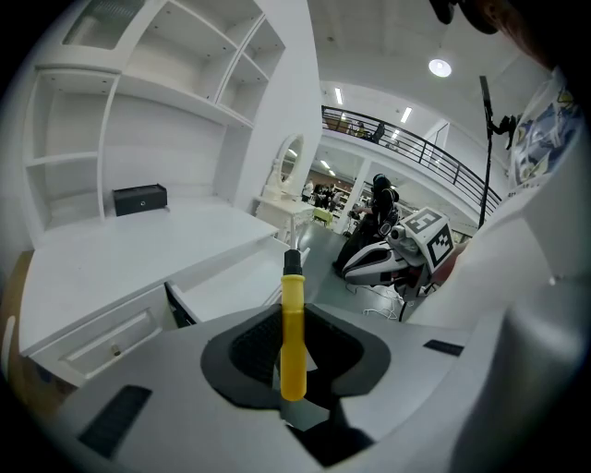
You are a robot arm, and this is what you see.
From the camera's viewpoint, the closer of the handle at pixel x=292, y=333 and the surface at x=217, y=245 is the handle at pixel x=292, y=333.
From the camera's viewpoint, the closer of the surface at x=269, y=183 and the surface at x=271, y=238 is the surface at x=271, y=238.
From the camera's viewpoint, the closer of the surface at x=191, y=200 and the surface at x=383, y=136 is the surface at x=191, y=200.
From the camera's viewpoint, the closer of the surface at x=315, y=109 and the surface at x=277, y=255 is the surface at x=277, y=255.
